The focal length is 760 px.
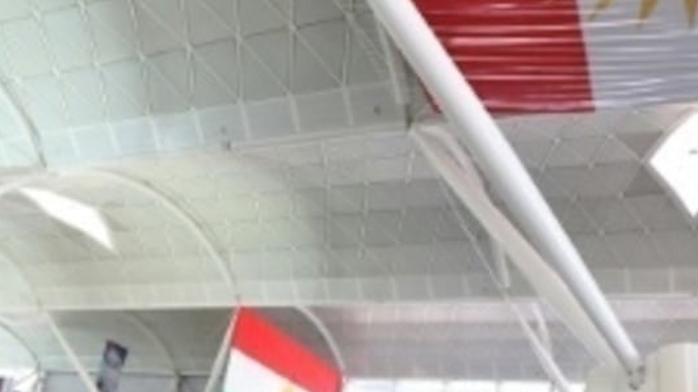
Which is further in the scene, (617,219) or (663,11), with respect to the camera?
(617,219)

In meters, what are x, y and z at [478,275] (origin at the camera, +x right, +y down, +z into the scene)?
(3.71, 2.31, 21.47)

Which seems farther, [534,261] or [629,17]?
[534,261]

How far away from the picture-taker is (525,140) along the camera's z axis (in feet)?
59.0

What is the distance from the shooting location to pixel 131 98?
57.2 ft

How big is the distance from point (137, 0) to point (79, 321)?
68.4 ft

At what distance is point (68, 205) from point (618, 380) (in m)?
18.8

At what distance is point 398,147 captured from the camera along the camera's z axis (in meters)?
18.6

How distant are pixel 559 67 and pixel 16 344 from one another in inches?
1344

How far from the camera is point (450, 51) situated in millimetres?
7110

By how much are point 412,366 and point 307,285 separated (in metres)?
9.52

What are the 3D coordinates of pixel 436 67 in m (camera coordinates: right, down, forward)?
(0.70, -1.01, 6.12)

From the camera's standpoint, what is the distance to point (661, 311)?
25.5m

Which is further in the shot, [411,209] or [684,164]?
[411,209]

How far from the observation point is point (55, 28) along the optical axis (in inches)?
647

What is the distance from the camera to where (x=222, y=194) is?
22090 mm

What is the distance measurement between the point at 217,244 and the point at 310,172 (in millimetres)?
5242

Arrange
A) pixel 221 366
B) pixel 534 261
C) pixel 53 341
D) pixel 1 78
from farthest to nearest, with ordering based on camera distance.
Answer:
pixel 53 341
pixel 221 366
pixel 1 78
pixel 534 261

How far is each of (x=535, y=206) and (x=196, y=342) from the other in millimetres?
27077

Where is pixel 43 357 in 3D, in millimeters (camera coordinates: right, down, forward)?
(-14232, 7611, 35515)

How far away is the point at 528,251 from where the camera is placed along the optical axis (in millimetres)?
9922

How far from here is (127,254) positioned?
85.5 feet

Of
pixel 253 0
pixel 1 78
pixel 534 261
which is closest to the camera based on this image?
pixel 534 261
